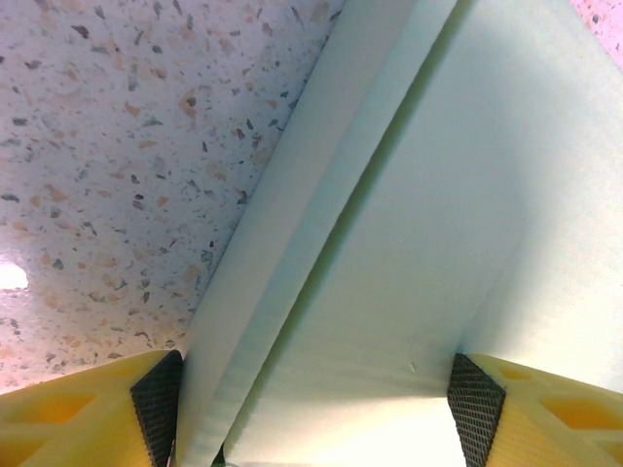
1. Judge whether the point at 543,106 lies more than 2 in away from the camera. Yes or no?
yes
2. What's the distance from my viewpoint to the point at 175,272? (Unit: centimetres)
Close to 9.6 cm.
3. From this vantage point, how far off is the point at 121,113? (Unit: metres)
That's 0.080 m.
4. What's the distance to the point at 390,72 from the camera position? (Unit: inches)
Its depth is about 2.4 in.
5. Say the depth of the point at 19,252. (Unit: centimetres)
Approximately 8.2 cm.
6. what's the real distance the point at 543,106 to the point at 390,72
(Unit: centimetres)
It's about 3.5 cm.
